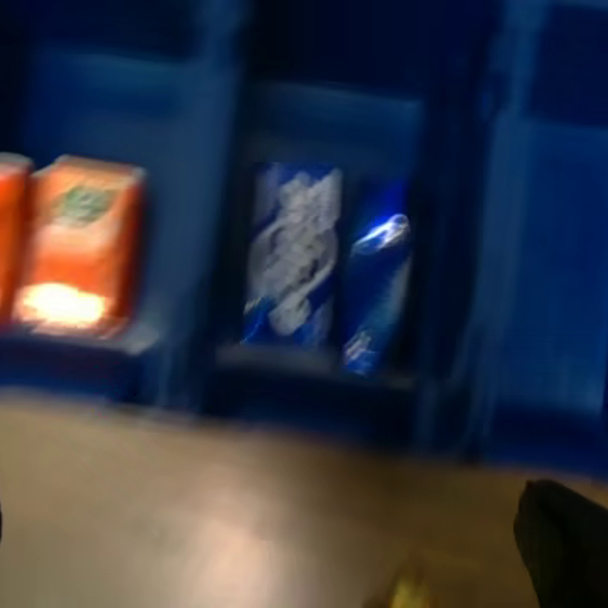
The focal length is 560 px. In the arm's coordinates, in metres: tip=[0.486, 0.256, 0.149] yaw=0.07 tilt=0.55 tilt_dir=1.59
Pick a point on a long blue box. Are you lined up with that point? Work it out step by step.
Long blue box: at (583, 125)
Spot straight below the gripper: (257, 403)
Offset right in the picture ≈ 0.153 m
Offset up in the picture ≈ 0.131 m
Picture right, in the arm's axes = (cos(yaw), sin(yaw)) = (cos(0.07), sin(0.07)) = (0.998, 0.070)
Picture up, in the arm's axes = (-sin(yaw), cos(yaw)) = (-0.070, 0.998)
Move = offset right × picture right + offset up × picture up = 0.153 × (0.998, 0.070) + 0.131 × (-0.070, 0.998) = (0.144, 0.141) m
Goal = tip + move = (0.486, 0.256) + (0.144, 0.141) = (0.630, 0.397) m
Length of the move = √(0.144² + 0.141²) = 0.202 m
Lined up (within 0.02 m)? 0.202 ≥ 0.02, so no
